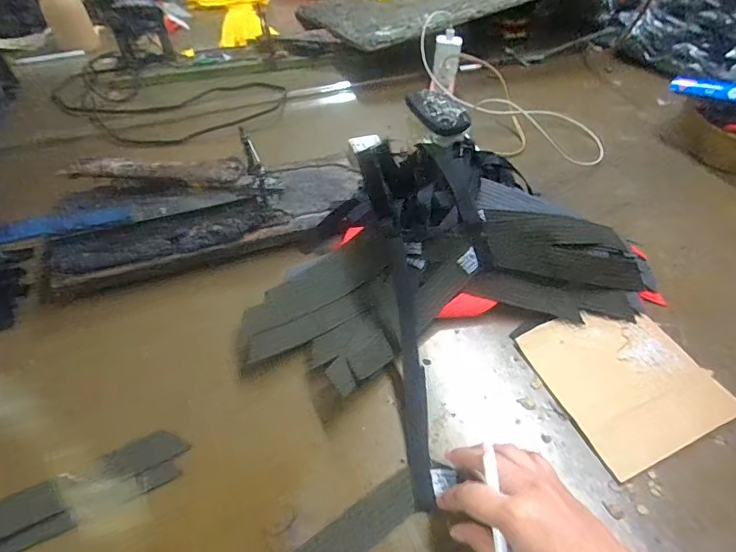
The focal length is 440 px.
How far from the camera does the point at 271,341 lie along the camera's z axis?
44.9 cm

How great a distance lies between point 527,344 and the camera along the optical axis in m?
0.449

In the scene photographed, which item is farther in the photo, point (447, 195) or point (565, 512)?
point (447, 195)

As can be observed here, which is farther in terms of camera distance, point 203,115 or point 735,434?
point 203,115

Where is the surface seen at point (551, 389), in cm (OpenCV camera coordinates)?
(18.1, 11.1, 41.6)

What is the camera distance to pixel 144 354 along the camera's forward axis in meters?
0.471

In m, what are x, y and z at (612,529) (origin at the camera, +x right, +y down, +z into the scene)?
(0.195, 0.202, 0.335)

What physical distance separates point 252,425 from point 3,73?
0.832 metres

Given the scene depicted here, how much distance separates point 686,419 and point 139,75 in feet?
3.473

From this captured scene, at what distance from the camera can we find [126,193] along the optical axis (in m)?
0.566

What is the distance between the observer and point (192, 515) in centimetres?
35.0

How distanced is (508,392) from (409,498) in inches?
5.48

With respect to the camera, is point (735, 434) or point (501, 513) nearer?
point (501, 513)

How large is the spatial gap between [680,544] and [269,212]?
1.681 ft

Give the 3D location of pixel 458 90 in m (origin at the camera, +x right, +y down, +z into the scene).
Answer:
(0.193, -0.392, 0.912)

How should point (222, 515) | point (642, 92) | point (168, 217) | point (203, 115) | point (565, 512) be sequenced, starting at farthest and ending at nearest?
point (642, 92) → point (203, 115) → point (168, 217) → point (222, 515) → point (565, 512)

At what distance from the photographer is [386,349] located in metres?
0.437

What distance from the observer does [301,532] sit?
34.2cm

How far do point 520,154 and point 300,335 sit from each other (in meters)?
0.487

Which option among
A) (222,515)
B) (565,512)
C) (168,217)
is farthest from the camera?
(168,217)

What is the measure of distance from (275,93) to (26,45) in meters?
0.715

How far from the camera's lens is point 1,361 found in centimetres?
46.3

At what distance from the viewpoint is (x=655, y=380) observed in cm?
41.8
